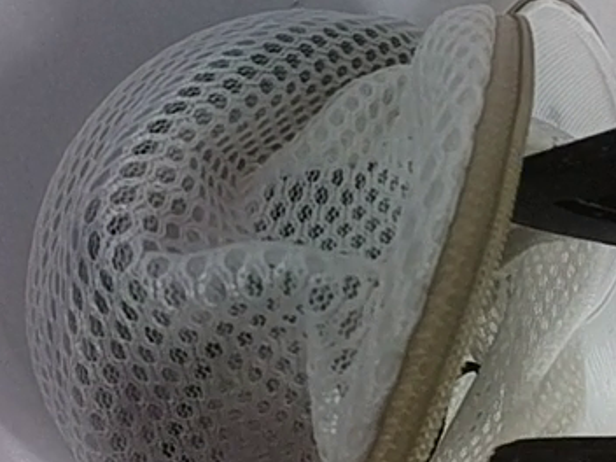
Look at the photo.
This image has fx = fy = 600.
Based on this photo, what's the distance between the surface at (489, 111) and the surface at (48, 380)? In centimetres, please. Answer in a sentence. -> The segment joining the surface at (489, 111) and the surface at (48, 380) has a length of 11.1 centimetres.
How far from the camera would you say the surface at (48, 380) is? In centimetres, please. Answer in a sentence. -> The camera is separated from the surface at (48, 380) by 12.7 centimetres.
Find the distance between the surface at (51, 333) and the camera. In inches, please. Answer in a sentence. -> From the lens, the surface at (51, 333) is about 4.8 inches away.
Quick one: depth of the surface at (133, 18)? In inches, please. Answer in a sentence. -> Seen from the camera, the surface at (133, 18) lies at a depth of 6.2 inches.
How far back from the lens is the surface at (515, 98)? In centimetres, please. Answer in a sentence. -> The z-distance from the camera to the surface at (515, 98) is 7.8 centimetres.
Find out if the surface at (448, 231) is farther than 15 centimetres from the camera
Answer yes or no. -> No.
